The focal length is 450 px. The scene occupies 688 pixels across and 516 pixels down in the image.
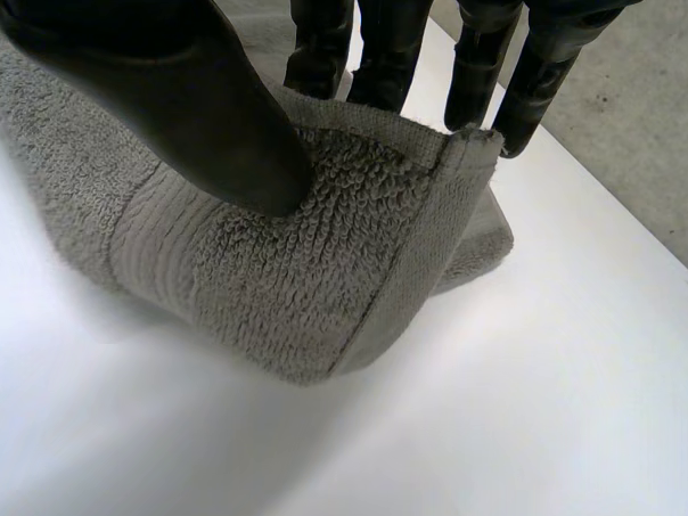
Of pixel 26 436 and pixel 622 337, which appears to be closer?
pixel 26 436

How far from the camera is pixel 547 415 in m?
0.381

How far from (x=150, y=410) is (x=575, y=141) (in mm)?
638

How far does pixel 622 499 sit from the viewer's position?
14.70 inches

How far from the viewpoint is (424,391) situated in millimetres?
341

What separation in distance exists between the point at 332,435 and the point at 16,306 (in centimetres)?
19.8

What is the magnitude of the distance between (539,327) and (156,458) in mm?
342

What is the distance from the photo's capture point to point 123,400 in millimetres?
243

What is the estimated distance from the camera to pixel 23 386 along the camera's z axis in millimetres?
226

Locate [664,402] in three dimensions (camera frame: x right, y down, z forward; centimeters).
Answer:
(31.2, 14.1, 44.3)

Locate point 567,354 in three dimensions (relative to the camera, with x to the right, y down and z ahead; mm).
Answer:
(208, 90, 423)

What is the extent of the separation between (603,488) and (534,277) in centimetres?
19.0

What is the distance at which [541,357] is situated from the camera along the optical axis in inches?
16.09

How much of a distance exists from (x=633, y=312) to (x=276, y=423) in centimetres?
42.3

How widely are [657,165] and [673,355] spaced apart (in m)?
0.251

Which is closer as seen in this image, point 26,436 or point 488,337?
point 26,436

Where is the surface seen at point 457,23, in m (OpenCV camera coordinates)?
(0.178, -0.370, 0.700)

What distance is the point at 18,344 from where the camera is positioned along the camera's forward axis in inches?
9.14

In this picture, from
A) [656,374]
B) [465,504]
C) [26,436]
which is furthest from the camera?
[656,374]

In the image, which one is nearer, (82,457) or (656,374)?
(82,457)

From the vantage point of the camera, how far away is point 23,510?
207mm

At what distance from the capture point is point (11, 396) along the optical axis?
222 millimetres

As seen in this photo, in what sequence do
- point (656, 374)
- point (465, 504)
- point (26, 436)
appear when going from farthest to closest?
1. point (656, 374)
2. point (465, 504)
3. point (26, 436)
